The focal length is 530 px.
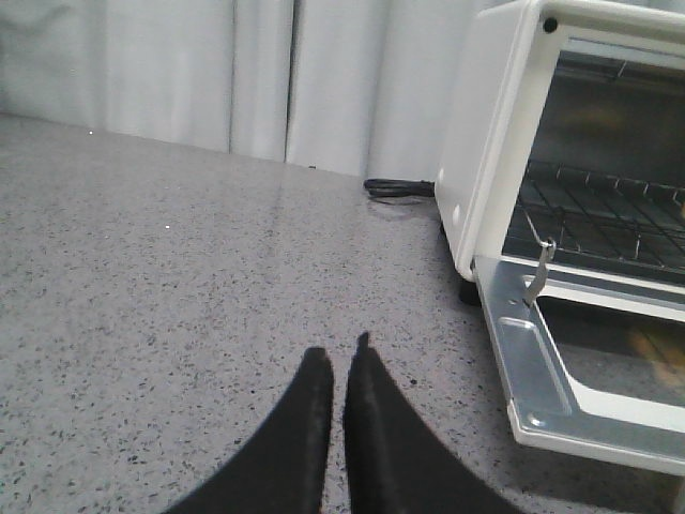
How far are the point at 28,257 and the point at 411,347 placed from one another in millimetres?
258

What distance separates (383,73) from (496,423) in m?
0.484

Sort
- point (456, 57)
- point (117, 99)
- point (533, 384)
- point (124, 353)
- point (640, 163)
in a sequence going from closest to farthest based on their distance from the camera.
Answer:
point (533, 384), point (124, 353), point (640, 163), point (456, 57), point (117, 99)

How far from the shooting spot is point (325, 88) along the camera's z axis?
64.4cm

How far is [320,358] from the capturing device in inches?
4.18

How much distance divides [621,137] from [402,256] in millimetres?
235

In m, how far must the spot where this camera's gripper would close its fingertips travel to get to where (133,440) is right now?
0.147

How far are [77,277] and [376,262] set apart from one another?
0.707 ft

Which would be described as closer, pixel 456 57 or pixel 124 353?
pixel 124 353

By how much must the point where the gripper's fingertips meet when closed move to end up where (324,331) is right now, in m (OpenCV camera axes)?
(-0.011, 0.025, 0.204)

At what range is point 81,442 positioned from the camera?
21.7 cm

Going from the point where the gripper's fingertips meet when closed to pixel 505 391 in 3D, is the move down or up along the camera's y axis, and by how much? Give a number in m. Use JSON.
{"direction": "down", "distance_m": 0.036}

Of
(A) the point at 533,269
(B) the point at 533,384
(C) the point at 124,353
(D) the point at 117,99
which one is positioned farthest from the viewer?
(D) the point at 117,99

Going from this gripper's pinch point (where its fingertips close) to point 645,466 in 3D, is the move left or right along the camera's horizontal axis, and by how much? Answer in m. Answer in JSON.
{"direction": "right", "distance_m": 0.118}

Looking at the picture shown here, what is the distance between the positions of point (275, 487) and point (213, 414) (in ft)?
0.633

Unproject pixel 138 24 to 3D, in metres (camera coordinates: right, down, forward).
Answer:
(-0.250, -0.259, 0.652)

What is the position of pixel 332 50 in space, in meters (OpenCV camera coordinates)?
(-0.013, -0.219, 0.629)

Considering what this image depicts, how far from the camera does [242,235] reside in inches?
17.44

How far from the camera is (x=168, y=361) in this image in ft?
0.895

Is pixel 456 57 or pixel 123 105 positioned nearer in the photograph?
pixel 456 57

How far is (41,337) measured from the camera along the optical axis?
276 millimetres

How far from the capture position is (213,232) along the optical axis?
43.9cm

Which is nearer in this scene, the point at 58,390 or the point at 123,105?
the point at 58,390

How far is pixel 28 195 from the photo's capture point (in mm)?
453

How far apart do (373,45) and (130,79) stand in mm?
312

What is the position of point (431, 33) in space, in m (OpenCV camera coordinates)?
(0.105, -0.239, 0.628)

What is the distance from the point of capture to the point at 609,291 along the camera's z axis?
33.7 cm
